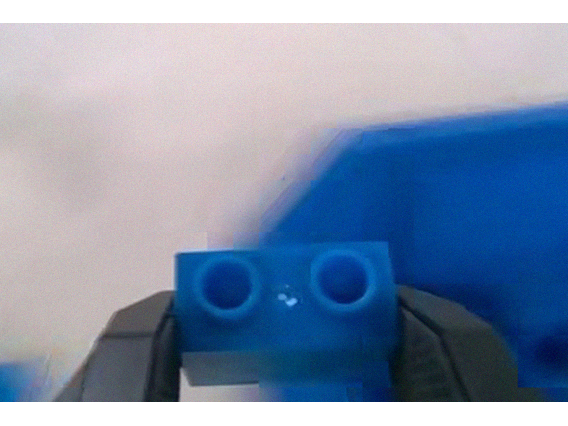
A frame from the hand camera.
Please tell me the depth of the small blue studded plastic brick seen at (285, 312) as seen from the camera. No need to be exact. About 92 mm
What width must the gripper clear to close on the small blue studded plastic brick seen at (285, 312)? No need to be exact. About 31 mm
